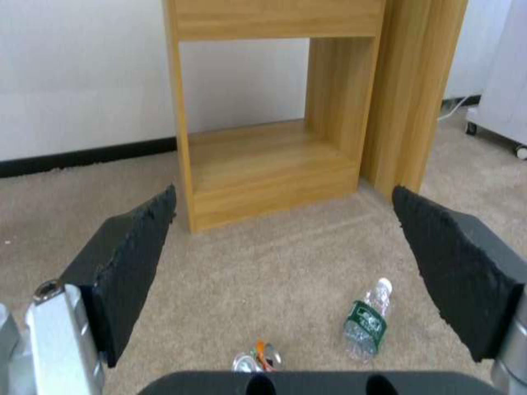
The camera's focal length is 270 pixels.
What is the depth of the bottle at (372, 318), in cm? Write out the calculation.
Actual size: about 6.4 cm
Edge pixels: (351, 311), (386, 324)
Size in pixels = sqrt((386 - 351)^2 + (324 - 311)^2) = 37 px
Depth = focal length * actual size / size in pixels = 270 * 6.4 / 37 = 46.7 cm
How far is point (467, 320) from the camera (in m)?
0.085
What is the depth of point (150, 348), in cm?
50.6
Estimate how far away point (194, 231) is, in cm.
75.5
